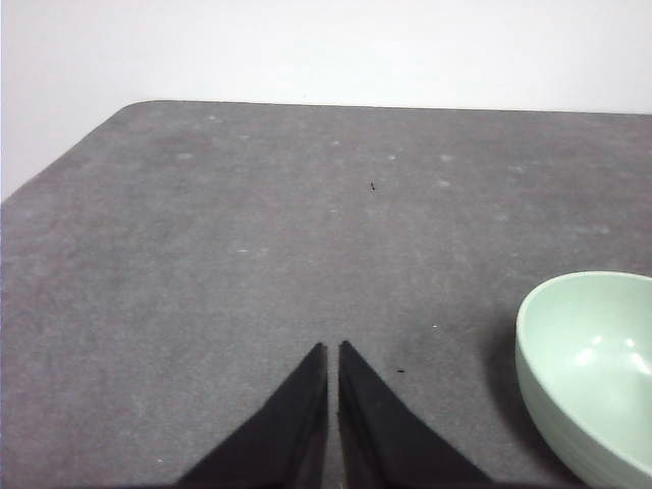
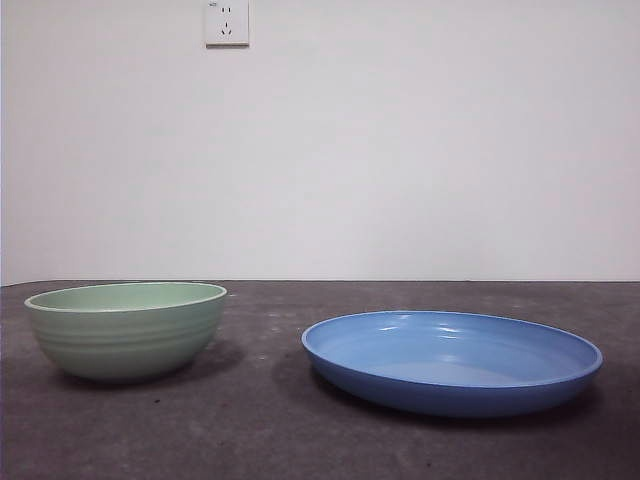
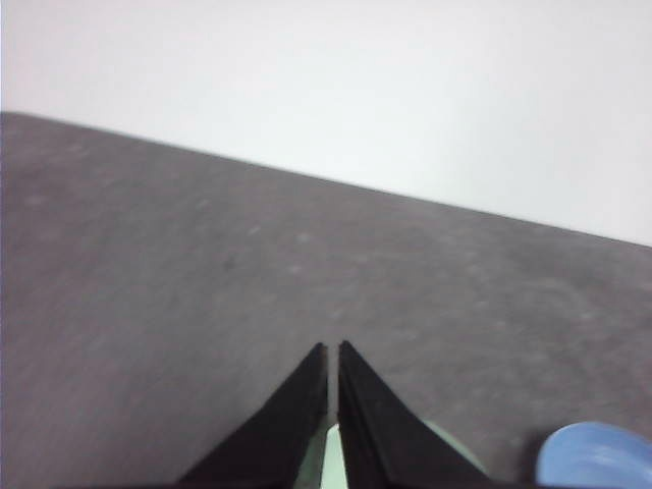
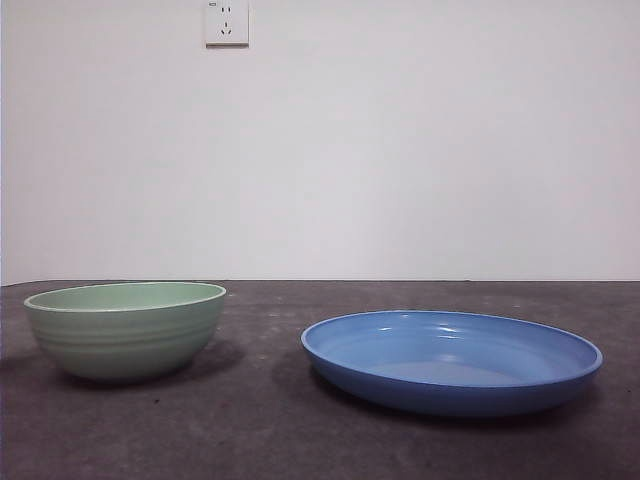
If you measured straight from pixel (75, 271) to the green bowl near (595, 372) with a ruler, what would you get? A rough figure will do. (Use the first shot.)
about 36 cm
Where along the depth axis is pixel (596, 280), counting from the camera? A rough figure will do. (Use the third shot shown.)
about 76 cm
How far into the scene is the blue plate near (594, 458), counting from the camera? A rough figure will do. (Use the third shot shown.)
about 42 cm
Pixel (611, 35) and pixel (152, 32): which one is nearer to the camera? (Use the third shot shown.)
pixel (152, 32)
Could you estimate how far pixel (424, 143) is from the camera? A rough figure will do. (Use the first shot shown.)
about 59 cm
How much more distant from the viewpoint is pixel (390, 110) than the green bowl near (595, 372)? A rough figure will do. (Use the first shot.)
about 41 cm
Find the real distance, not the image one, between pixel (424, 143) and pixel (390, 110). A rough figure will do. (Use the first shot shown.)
about 13 cm
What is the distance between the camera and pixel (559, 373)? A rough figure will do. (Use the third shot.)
about 53 cm
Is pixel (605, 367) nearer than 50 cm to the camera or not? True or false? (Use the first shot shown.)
true
